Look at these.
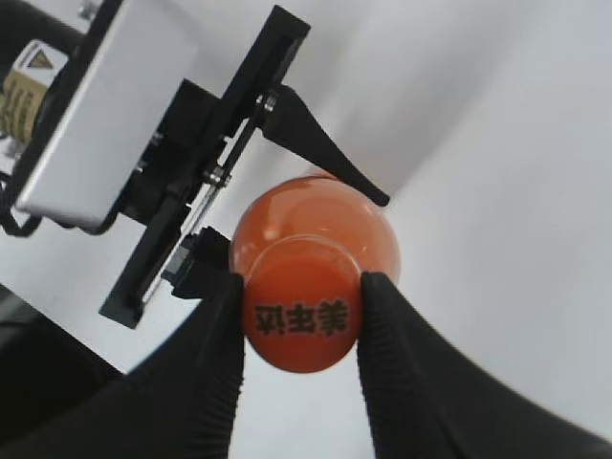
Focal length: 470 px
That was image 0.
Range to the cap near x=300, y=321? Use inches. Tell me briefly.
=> 4.4 inches.
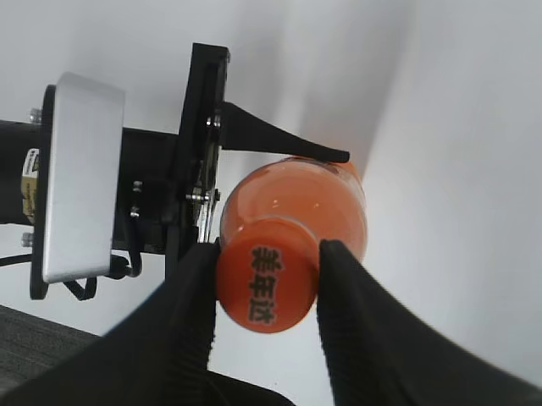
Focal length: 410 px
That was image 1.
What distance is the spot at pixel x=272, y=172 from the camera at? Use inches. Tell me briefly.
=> It's roughly 6.6 inches from the lens.
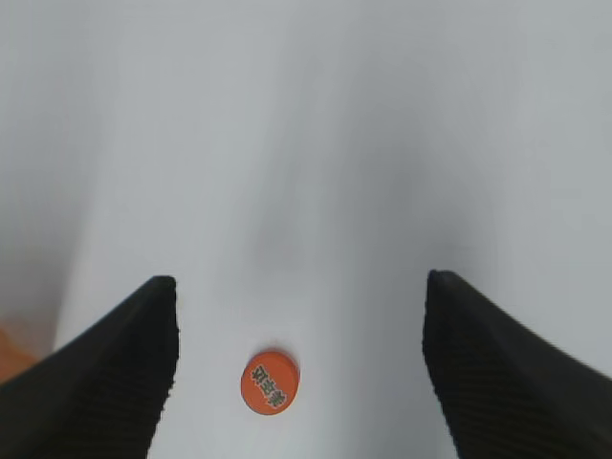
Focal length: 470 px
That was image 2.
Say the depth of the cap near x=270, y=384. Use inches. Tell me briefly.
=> The camera is 9.5 inches from the cap near x=270, y=384.
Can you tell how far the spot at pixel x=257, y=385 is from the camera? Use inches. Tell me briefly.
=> I'd estimate 9.5 inches.
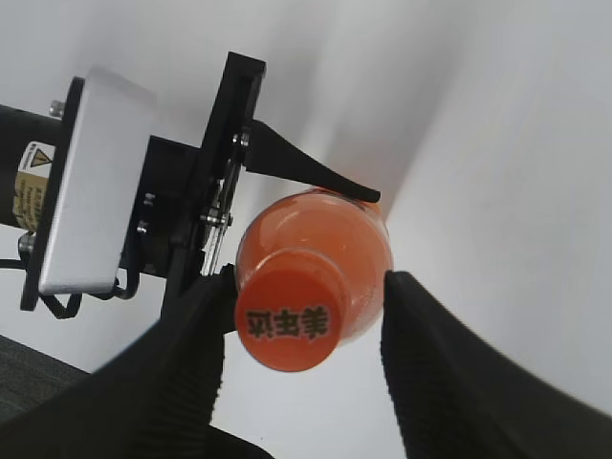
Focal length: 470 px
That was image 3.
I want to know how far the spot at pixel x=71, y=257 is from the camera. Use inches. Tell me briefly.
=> Depth: 6.0 inches.
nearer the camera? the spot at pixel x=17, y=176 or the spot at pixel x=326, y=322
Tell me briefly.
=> The spot at pixel x=326, y=322 is the nearer one.
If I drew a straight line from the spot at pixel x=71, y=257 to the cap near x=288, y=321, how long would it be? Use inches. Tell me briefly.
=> That's roughly 3.1 inches.
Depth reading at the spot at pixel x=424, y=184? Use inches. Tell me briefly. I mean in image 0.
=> Depth: 13.4 inches.
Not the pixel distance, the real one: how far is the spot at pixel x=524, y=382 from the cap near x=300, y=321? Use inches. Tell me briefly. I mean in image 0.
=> Around 11.9 inches.
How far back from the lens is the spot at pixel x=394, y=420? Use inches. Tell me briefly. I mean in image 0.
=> It's about 3.2 inches away.
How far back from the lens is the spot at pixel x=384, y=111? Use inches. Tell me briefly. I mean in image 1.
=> About 13.1 inches from the camera.
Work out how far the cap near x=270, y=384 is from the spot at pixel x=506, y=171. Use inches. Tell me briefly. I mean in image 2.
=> Somewhere around 6.7 inches.
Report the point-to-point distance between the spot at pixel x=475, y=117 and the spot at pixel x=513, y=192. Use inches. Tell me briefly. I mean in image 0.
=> About 2.4 inches, straight-line.
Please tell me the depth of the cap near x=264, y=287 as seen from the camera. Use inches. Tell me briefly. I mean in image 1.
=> Its depth is about 4.5 inches.
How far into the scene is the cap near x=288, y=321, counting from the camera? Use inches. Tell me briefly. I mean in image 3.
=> 4.9 inches or so.
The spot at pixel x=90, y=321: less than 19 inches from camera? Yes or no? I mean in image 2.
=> Yes
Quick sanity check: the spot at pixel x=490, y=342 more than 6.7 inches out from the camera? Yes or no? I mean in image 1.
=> Yes
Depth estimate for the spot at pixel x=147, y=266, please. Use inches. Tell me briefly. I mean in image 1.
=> Somewhere near 15.6 inches.
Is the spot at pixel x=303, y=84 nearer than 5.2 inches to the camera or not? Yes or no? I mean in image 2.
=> No
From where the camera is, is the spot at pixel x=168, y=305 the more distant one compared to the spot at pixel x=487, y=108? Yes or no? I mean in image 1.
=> No
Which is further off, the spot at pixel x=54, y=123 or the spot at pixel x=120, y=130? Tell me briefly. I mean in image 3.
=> The spot at pixel x=54, y=123 is the more distant one.
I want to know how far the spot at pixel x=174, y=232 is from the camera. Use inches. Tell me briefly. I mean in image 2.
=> Roughly 10.3 inches.
